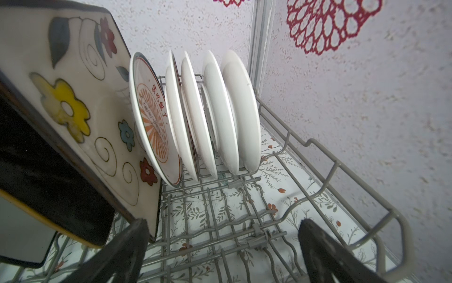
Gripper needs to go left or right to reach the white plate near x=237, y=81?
right
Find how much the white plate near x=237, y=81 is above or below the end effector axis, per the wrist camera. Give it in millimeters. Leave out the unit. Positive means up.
60
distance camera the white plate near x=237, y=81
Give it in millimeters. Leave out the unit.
176
